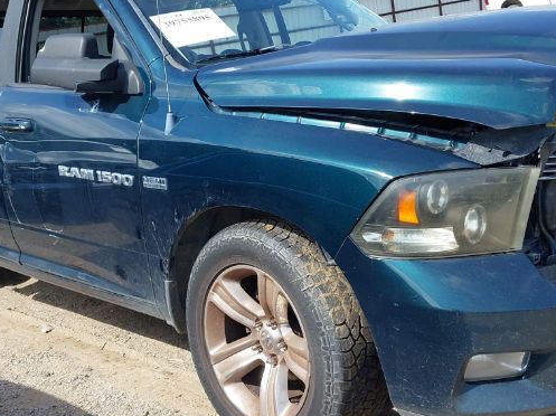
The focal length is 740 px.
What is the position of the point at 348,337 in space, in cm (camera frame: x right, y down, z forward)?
(23, 41, 236)

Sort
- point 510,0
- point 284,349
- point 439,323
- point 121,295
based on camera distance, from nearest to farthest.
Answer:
point 439,323, point 284,349, point 121,295, point 510,0

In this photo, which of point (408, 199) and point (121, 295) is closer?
point (408, 199)

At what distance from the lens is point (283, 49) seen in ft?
10.5

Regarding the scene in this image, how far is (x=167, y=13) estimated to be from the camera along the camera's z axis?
3.24 metres

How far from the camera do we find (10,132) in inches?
142

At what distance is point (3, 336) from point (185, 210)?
2.15 meters

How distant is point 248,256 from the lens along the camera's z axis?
2568 mm

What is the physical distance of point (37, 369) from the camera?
3836mm

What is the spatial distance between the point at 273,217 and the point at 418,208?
0.64 m

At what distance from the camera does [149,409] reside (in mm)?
3233

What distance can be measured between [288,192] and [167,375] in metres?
1.52

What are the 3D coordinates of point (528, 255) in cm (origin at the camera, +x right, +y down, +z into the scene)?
(80, 15, 234)

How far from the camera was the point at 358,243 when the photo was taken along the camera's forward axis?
227cm

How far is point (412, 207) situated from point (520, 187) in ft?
1.09

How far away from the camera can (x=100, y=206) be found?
321cm

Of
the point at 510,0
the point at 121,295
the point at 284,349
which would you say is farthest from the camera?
the point at 510,0

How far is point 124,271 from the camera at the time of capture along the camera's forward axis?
324 cm

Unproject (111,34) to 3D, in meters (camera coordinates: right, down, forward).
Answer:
(-0.78, -0.82, 3.49)

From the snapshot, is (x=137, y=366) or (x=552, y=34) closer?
(x=552, y=34)

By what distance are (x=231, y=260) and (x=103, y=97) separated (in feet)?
3.30

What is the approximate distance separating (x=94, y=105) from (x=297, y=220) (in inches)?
49.1
